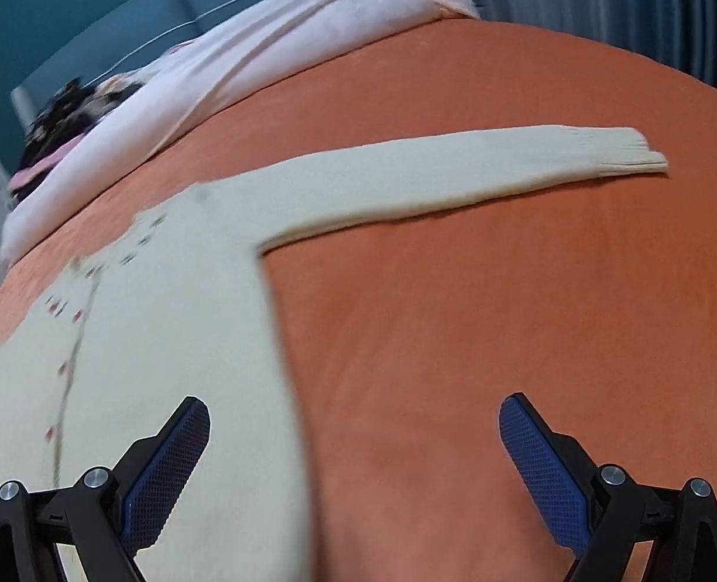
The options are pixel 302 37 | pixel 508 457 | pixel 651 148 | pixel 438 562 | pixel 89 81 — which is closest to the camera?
pixel 438 562

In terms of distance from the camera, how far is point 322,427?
18.2 centimetres

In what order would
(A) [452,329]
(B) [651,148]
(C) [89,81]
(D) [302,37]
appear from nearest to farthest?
(A) [452,329] → (B) [651,148] → (D) [302,37] → (C) [89,81]

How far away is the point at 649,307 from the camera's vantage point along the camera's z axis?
0.539 ft

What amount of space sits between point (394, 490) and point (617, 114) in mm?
462

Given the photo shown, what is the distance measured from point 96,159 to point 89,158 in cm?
2.1

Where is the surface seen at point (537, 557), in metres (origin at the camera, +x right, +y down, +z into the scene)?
(0.076, 0.111, 0.107)

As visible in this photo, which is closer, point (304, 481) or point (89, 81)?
point (304, 481)

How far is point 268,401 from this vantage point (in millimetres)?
199

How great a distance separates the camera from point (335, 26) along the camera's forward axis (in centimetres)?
84.3

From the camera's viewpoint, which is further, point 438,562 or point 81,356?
point 81,356

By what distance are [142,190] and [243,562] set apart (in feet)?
2.188

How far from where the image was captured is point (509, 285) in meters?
0.208

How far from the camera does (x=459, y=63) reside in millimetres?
558

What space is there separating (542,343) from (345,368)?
0.365ft

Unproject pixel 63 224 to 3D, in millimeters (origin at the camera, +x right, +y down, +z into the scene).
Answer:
(-795, -187, 725)

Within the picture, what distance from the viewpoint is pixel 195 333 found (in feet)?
0.838

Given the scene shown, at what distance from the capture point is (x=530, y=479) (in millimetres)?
82

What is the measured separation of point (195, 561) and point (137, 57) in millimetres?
1812

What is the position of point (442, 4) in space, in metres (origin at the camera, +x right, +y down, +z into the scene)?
(0.283, -0.967, 0.914)

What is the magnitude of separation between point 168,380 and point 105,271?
25.7 cm

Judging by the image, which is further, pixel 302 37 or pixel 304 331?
pixel 302 37

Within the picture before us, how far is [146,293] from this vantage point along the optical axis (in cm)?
30.6
